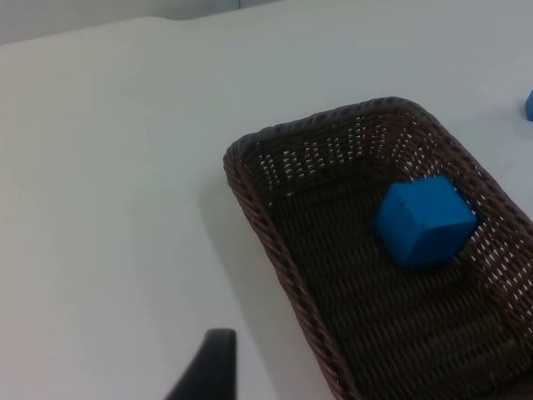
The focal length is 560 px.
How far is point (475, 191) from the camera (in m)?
0.453
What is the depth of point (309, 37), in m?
0.715
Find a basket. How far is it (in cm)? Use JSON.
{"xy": [432, 344], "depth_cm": 42.5}
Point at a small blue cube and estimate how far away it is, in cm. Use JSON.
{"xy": [425, 222], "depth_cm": 43.0}
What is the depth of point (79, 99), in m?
0.628
